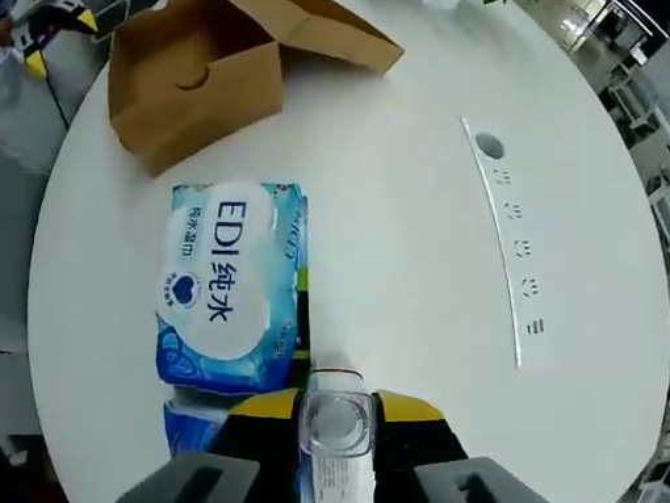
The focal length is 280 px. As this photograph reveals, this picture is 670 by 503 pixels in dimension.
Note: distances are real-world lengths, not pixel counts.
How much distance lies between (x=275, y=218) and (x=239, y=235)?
25 millimetres

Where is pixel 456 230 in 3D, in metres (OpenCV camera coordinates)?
(0.114, -0.021, 0.244)

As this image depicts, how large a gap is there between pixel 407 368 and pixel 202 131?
0.28 m

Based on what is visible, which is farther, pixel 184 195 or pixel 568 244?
pixel 568 244

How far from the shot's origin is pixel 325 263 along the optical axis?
0.735ft

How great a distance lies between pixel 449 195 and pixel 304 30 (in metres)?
0.20

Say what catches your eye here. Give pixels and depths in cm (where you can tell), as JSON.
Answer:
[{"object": "box", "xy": [217, 65], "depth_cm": 16.8}, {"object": "white power strip", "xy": [507, 240], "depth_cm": 24.7}, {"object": "wipes pack", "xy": [225, 286], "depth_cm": 14.6}, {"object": "clear cap", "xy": [339, 445]}]

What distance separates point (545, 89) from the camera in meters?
0.36

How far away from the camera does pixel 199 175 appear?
237 millimetres

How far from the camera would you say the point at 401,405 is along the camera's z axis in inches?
3.41

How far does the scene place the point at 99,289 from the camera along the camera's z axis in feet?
0.64

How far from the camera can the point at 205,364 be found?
5.50 inches

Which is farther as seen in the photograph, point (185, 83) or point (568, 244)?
point (568, 244)

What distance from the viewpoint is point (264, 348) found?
0.15 m

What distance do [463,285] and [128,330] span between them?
1.002ft

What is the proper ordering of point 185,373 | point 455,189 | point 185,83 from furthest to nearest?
point 455,189 > point 185,83 > point 185,373

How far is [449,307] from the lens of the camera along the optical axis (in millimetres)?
223

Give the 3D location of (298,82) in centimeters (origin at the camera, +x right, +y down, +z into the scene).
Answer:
(-4.2, -19.8, 27.9)
